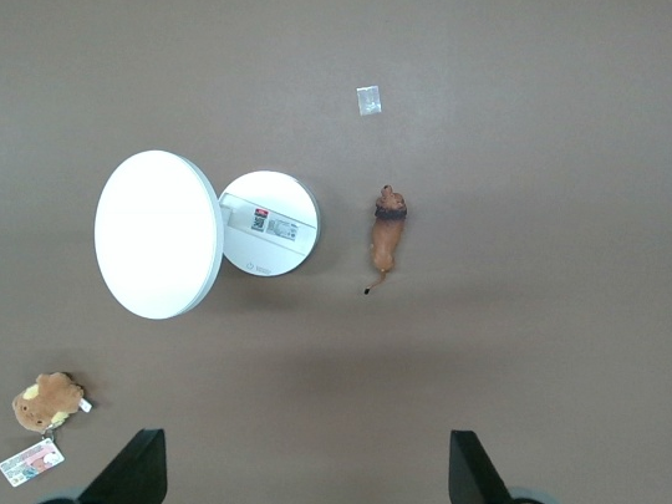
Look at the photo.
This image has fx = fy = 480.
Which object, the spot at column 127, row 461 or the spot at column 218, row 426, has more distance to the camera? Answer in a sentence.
The more distant is the spot at column 218, row 426.

